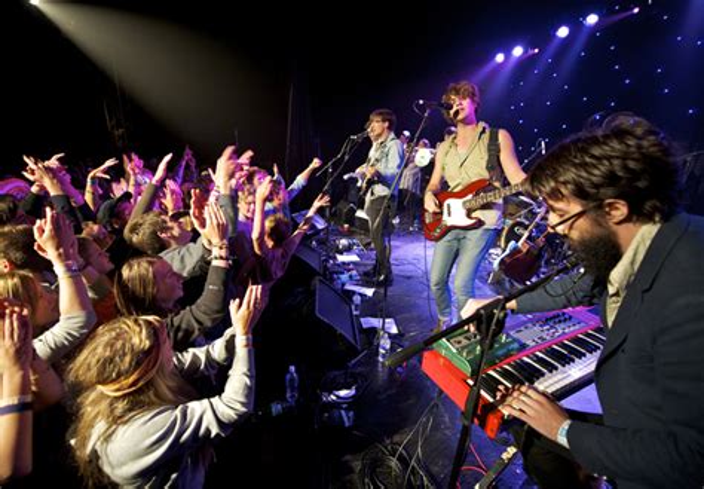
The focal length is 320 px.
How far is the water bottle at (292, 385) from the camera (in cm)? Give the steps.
Edges: (292, 365), (292, 405)
Physical span across the line of sight: about 35.7 cm
Apparent span = 405 - 365 = 40 px
Distance = focal length * physical span / apparent span = 320 * 35.7 / 40 = 285.6 cm
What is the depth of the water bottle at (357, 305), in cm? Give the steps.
Edges: (357, 293), (356, 315)
Physical span across the line of sight: about 31.6 cm
Apparent span = sqrt((357 - 356)^2 + (315 - 293)^2) = 22 px
Distance = focal length * physical span / apparent span = 320 * 31.6 / 22 = 459.6 cm
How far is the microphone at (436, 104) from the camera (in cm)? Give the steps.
Edges: (416, 101), (452, 106)
Physical span across the line of sight: about 36.8 cm
Apparent span = sqrt((452 - 416)^2 + (106 - 101)^2) = 36 px
Distance = focal length * physical span / apparent span = 320 * 36.8 / 36 = 327.1 cm
